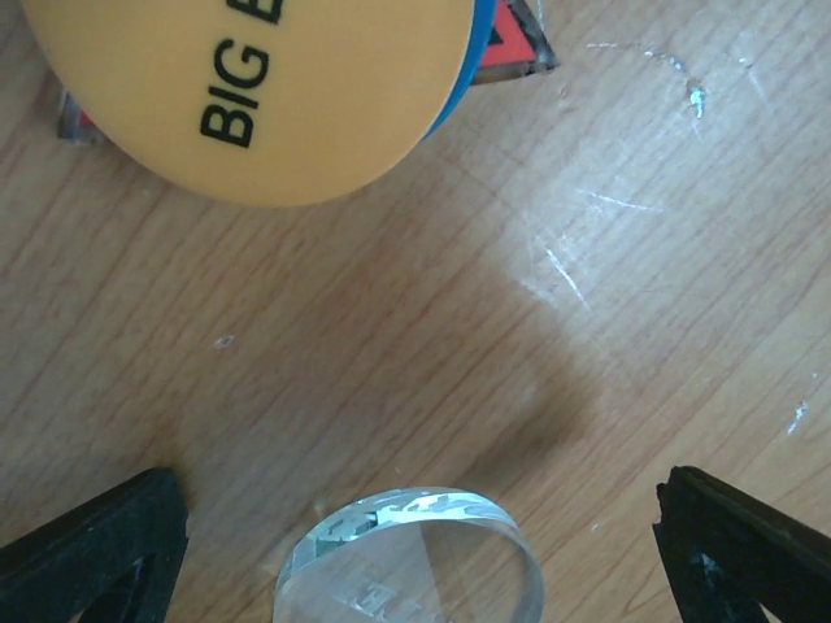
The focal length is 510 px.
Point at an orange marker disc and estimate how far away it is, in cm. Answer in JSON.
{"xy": [261, 103], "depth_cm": 5.9}
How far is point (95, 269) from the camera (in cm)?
7.9
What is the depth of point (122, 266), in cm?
8.0
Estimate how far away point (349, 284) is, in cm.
8.9
